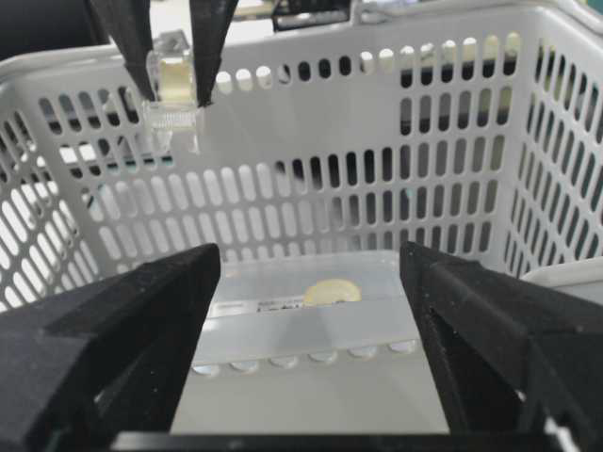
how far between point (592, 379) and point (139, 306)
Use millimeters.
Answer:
69
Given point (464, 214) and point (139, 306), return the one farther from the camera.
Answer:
point (464, 214)
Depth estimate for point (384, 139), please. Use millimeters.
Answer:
455
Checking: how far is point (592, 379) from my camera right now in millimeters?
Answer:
78
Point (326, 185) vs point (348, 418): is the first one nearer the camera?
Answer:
No
